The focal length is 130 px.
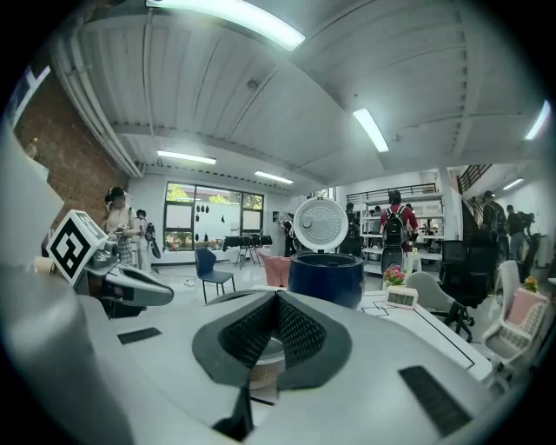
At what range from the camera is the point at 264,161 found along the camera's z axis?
115.39 inches

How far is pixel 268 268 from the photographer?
1413 millimetres

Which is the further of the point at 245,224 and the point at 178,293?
the point at 245,224

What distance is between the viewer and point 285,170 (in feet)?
11.25

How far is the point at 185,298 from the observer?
1.68 metres

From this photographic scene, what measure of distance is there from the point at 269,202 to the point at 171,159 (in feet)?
11.56

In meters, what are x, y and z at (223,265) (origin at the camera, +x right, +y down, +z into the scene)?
(-1.688, 1.179, 3.734)

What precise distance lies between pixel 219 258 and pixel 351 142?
4.69m

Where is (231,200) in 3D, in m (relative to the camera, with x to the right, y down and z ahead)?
(-1.714, -0.953, 4.507)

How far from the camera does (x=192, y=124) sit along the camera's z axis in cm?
170.2

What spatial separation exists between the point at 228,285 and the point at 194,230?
2478 millimetres

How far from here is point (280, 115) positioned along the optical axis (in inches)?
66.17

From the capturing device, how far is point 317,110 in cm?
153.0

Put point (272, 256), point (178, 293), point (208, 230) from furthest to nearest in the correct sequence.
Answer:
point (208, 230) → point (178, 293) → point (272, 256)

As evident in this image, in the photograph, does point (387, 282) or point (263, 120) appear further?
point (263, 120)

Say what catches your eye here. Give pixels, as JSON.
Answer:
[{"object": "small digital clock", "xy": [401, 297]}]

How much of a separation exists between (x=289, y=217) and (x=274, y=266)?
3832 millimetres

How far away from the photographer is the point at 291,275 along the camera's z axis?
1.478 feet
